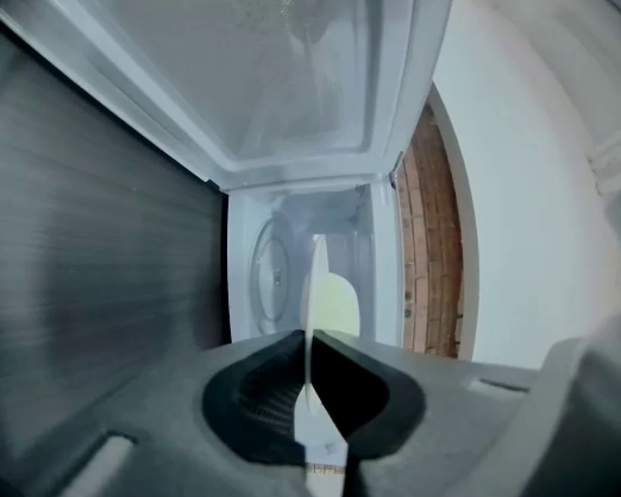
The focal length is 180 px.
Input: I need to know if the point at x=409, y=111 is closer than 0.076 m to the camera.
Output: No.
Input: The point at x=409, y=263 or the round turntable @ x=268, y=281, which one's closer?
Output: The closer one is the round turntable @ x=268, y=281.
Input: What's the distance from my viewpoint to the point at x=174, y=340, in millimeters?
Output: About 159 mm.
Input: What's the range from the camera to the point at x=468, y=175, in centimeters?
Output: Roughly 51.1 cm.
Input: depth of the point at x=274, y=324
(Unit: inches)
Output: 13.0 in, roughly.
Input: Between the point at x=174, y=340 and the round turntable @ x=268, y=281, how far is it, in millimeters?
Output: Best guess: 184 mm.
